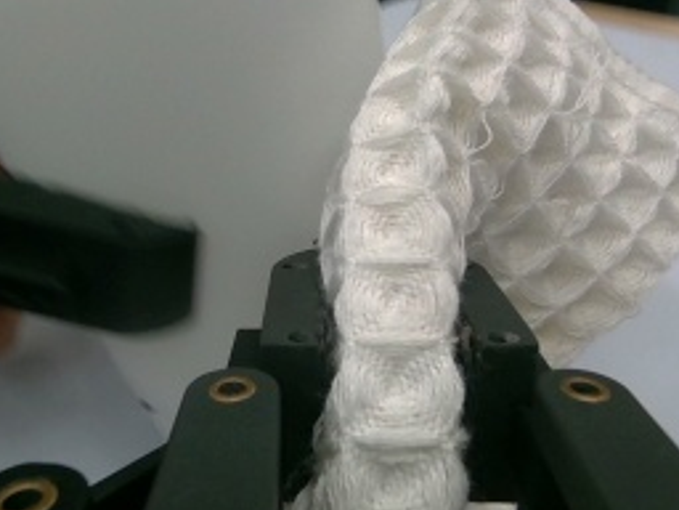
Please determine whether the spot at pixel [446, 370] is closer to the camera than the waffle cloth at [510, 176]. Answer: yes
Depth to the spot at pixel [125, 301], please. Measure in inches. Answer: 4.2in
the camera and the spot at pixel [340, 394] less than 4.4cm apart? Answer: no
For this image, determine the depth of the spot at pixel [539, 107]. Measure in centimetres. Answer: 10.1cm
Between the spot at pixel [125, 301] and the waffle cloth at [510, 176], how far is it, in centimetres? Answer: 7.6cm
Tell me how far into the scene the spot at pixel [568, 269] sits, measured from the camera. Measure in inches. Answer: 5.2in
